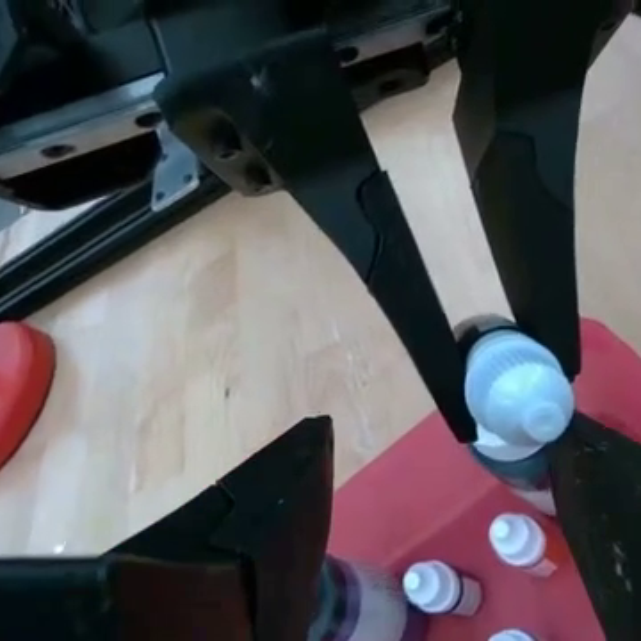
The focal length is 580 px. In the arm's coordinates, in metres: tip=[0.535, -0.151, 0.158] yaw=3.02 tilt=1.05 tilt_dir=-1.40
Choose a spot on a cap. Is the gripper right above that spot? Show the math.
Cap: at (522, 396)
Going straight down, the gripper lands at: (435, 426)
Error right in the picture ≈ 0.020 m
Error up in the picture ≈ -0.006 m, after correcting for the viewing angle (in raw pixels, the point is above the landing spot)
Picture right, in the arm's axes = (cos(yaw), sin(yaw)) = (cos(3.02), sin(3.02)) = (-0.993, 0.121)
Picture up, in the arm's axes = (-sin(yaw), cos(yaw)) = (-0.121, -0.993)
Move = error right × picture right + error up × picture up = 0.020 × (-0.993, 0.121) + (-0.006) × (-0.121, -0.993) = (-0.019, 0.008) m
New position = tip + move = (0.535, -0.151) + (-0.019, 0.008) = (0.516, -0.143) m
Distance to move = √((-0.019)² + 0.008²) = 0.021 m
Lined up (within 0.02 m)? 0.021 ≥ 0.02, so no
